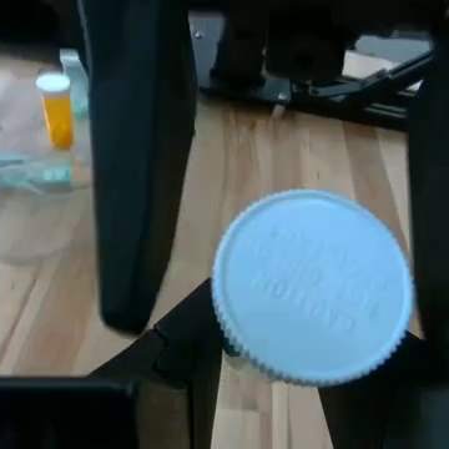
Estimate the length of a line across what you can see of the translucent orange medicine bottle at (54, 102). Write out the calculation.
Real span ≈ 6.6 cm
Endpoints: (52, 72), (57, 148)
Span in the image = √((57 - 52)² + (148 - 72)²) = 76 px
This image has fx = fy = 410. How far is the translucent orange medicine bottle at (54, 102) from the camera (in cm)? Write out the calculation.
Distance = focal length × real span / span in the image = 410 × 6.6 / 76 = 35.6 cm
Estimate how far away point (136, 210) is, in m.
0.064
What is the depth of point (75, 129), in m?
0.374
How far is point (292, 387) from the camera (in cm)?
27.7
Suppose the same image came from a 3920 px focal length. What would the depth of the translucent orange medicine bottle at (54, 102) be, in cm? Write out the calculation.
Distance = focal length × real span / span in the image = 3920 × 6.6 / 76 = 340.4 cm
